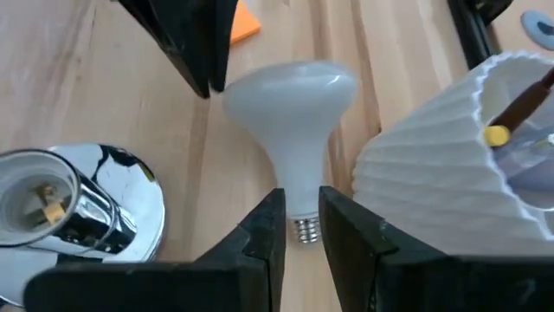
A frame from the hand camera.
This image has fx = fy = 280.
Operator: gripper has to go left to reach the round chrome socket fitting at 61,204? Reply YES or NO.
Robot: YES
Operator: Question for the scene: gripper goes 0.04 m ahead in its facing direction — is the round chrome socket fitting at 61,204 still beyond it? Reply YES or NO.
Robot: NO
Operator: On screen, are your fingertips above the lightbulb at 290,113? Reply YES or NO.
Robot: NO
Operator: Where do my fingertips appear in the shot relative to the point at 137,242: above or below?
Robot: above
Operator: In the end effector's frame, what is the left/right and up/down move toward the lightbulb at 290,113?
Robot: left by 3 mm; up by 20 mm
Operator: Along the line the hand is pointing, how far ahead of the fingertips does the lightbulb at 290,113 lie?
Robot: roughly 69 mm
